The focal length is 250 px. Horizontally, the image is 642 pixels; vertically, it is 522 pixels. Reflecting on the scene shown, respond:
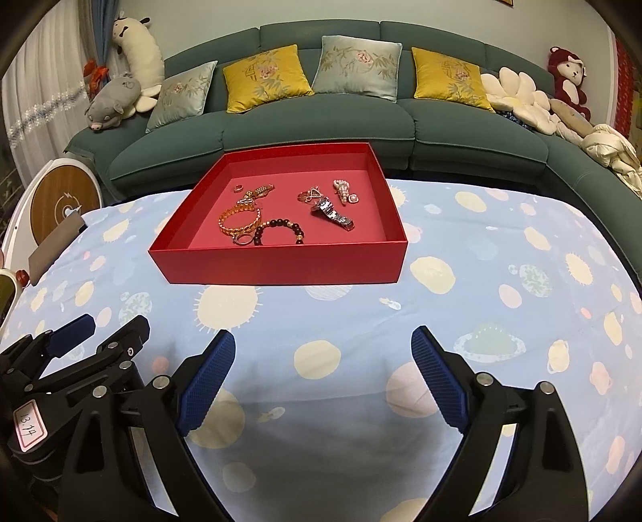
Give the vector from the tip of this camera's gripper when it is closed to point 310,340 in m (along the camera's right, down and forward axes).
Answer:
(-0.010, 0.025, 0.055)

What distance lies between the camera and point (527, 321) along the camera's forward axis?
16.9cm

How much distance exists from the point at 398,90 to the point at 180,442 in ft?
4.447

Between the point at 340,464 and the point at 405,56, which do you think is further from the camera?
the point at 405,56

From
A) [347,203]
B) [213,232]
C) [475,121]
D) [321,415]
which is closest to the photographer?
[321,415]

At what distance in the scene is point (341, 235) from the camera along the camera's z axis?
0.269 metres

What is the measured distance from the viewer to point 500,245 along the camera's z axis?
0.242 metres

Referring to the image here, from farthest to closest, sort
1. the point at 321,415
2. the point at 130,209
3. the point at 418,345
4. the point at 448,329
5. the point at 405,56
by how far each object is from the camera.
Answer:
the point at 405,56 → the point at 130,209 → the point at 448,329 → the point at 321,415 → the point at 418,345

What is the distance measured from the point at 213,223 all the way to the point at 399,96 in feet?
3.773

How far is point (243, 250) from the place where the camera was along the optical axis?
0.192 metres

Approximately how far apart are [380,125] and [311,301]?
753 millimetres

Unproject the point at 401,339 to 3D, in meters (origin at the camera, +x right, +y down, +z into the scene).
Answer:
(0.063, 0.061, 0.178)

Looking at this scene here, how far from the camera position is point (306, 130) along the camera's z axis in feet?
2.478

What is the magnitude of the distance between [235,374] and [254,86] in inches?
47.78

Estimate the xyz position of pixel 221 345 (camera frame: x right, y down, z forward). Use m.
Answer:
(-0.044, 0.037, 0.097)

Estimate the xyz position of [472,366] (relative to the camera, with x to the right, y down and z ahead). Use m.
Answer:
(0.117, 0.082, 0.152)

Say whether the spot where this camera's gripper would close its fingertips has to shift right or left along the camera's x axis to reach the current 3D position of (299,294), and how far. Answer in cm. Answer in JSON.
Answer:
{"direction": "left", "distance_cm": 2.0}

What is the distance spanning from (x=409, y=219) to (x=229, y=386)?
10.17 inches

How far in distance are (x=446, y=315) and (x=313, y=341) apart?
114 millimetres

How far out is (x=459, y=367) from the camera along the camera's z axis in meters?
0.077

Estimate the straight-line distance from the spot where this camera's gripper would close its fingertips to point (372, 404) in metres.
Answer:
0.071

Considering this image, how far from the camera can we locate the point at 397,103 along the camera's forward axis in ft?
2.946

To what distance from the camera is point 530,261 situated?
22.0 centimetres

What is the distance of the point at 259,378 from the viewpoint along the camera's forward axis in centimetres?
16.4

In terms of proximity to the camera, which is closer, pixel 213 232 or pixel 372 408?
pixel 372 408

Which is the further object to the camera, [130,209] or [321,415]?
[130,209]

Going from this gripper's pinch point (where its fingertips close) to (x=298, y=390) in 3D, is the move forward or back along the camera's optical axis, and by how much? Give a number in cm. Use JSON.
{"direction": "forward", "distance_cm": 2.7}
